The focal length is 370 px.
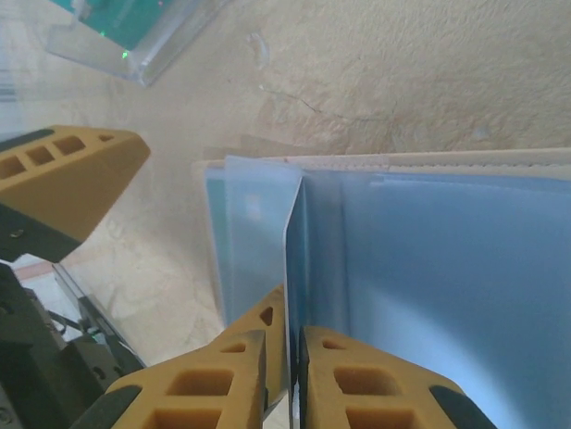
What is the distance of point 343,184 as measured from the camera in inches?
4.51

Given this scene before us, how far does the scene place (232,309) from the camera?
0.544 ft

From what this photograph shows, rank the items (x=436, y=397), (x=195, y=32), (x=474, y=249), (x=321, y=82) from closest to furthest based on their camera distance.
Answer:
(x=436, y=397)
(x=474, y=249)
(x=321, y=82)
(x=195, y=32)

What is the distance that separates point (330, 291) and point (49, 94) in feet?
1.28

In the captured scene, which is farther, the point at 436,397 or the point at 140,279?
the point at 140,279

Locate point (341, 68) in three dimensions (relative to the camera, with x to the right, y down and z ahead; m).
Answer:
(0.017, -0.044, 0.108)

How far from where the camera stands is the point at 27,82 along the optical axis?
440 mm

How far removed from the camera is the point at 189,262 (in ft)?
0.72

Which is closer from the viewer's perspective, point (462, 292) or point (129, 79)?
point (462, 292)

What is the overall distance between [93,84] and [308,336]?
0.886 ft

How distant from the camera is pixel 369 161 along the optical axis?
0.358 ft

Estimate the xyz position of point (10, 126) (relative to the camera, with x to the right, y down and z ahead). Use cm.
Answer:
(-43.6, -13.9, 56.9)

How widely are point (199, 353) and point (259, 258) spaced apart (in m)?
0.07

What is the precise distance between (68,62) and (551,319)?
1.179 feet

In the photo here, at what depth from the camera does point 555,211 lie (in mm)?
74

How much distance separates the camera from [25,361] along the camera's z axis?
127mm

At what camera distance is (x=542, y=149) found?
0.08 metres

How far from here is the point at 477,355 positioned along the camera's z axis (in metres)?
0.09

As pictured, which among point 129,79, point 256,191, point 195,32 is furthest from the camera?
point 129,79

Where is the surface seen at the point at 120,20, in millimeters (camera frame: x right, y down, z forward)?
(-76, -89, 166)

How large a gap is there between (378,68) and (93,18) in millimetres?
145

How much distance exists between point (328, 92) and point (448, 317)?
0.07m

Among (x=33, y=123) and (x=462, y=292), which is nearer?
(x=462, y=292)
